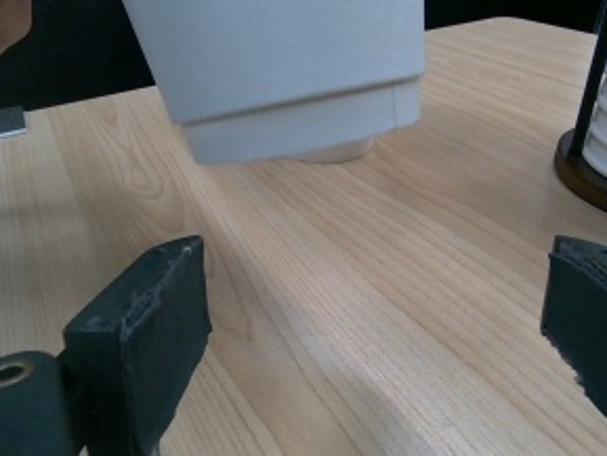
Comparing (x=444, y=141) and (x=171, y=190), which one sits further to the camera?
(x=444, y=141)

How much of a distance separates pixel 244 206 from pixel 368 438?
0.139 meters

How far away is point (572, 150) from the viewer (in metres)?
0.240

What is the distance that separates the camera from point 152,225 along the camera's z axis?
0.231 meters

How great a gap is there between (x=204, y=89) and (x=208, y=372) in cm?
10.1

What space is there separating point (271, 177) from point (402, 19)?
0.577ft

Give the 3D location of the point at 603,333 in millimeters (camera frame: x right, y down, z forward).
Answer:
(50, 18, 72)

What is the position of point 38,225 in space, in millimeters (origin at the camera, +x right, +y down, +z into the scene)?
(-132, -1, 238)

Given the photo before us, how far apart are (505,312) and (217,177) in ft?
0.560

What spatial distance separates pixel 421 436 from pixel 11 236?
21.1 cm

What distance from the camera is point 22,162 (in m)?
0.297

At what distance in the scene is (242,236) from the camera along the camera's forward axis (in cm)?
21.9

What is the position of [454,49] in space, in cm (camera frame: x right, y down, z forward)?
(15.3, -18.1, 45.3)

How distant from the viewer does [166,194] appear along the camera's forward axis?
25.5cm

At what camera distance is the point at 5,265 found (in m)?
0.213

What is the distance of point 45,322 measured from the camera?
0.598 feet

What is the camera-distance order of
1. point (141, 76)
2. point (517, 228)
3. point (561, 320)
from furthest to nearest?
point (141, 76)
point (517, 228)
point (561, 320)

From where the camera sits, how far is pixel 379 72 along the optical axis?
0.301 feet

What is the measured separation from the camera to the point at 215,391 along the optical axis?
0.495 feet

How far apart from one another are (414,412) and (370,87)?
10.0 centimetres

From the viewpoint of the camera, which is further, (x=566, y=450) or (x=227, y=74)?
(x=566, y=450)

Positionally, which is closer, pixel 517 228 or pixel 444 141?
pixel 517 228

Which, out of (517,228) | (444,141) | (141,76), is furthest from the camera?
(141,76)
